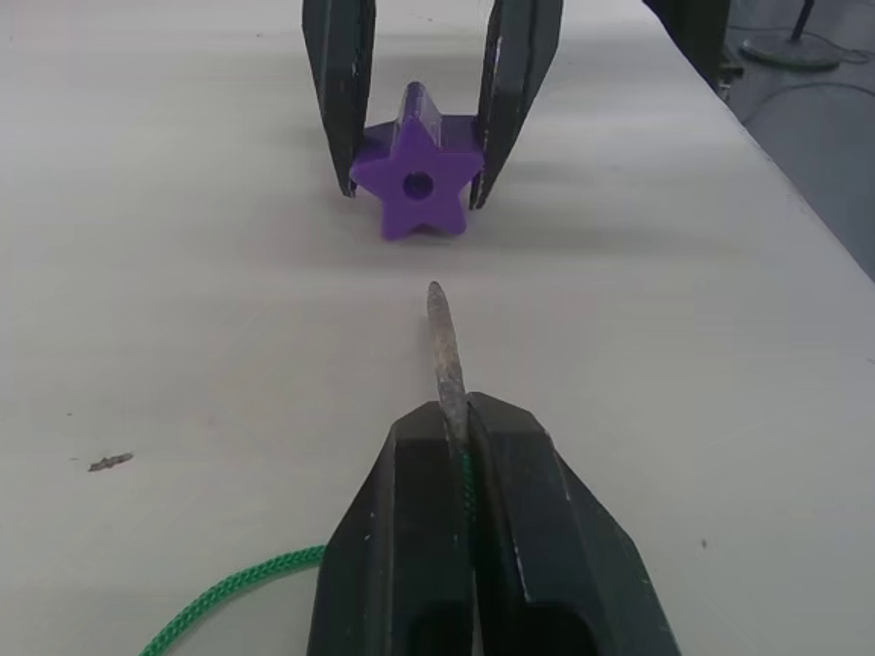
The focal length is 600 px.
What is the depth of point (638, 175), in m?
0.19
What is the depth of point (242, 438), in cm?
11.1
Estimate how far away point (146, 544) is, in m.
0.10
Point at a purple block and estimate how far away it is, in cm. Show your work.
Position in the image: (421, 158)
Opposite edges: (397, 237), (433, 105)
Apparent span = √((433 − 397)² + (237 − 105)²) = 137 px
True span ≈ 3.6 cm
Depth = focal length × true span ÷ apparent span = 600 × 3.6 ÷ 137 = 15.8 cm
